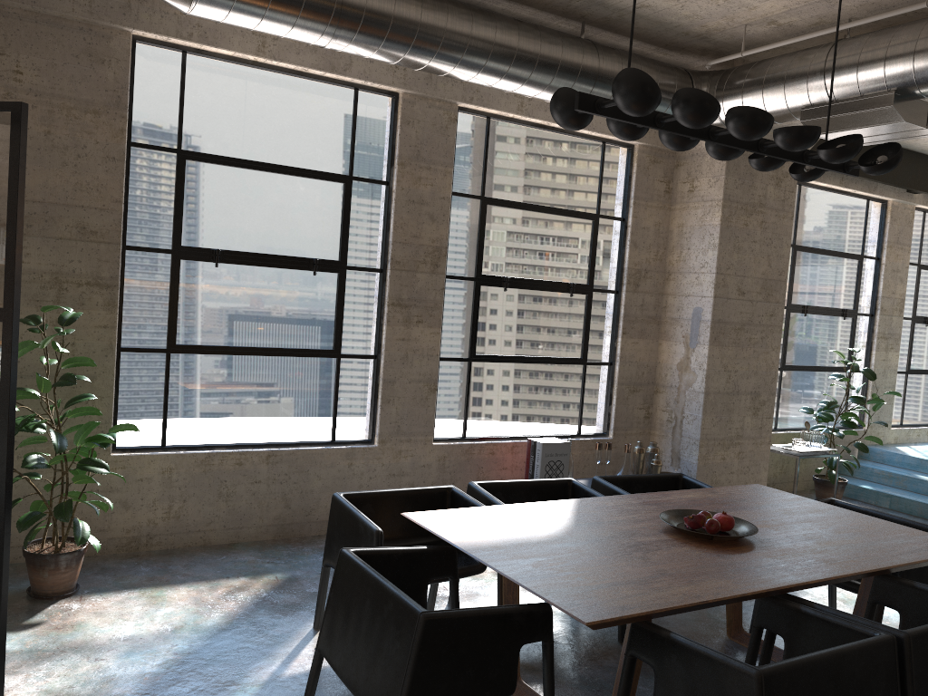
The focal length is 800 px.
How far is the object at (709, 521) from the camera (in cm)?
369.4
